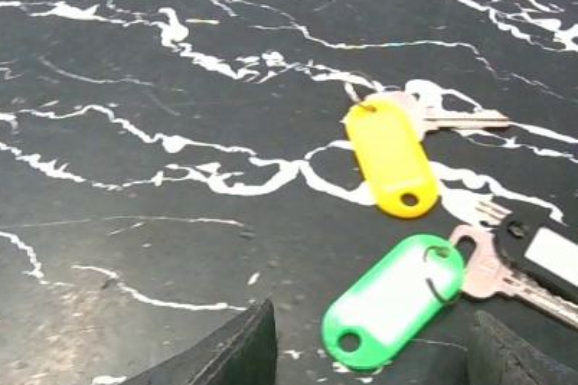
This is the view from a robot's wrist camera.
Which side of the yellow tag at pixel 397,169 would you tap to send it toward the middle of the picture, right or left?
Right
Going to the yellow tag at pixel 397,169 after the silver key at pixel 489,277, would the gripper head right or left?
Left
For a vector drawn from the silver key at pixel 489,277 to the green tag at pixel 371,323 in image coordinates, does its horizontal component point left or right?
Left
